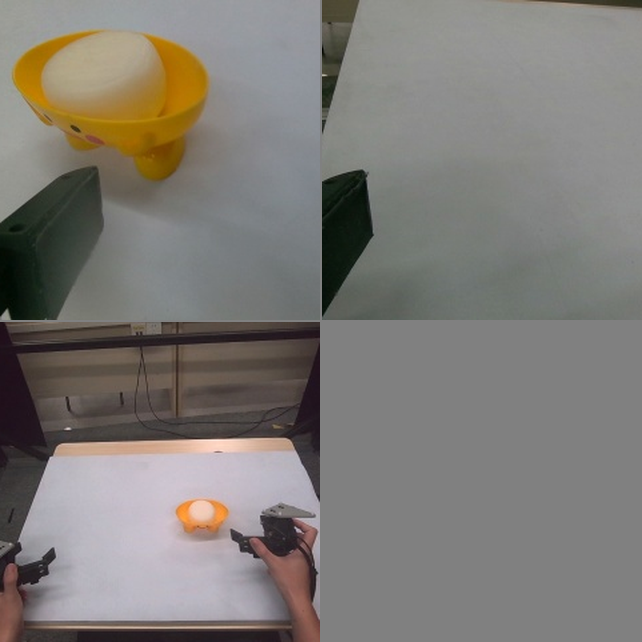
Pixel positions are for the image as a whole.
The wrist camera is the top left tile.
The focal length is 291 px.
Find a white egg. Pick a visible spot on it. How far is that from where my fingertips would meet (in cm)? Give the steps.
Where the fingertips would meet: at (225, 176), depth ≈ 11.2 cm
White egg: at (103, 74), depth ≈ 14.9 cm
Ahead = object depth − fingertip depth = 14.9 − 11.2 = 3.7 cm
Right of the fingertips ≈ -6.0 cm
Down from the fingertips ≈ -5.1 cm
Distance = √(ahead² + right² + down²) = √(3.7² + (-6.0)² + (-5.1)²) = 8.7 cm
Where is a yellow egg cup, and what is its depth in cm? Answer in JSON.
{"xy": [125, 135], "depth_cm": 13.8}
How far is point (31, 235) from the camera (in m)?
0.060
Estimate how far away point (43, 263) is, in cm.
6.3
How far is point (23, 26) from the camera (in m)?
0.333
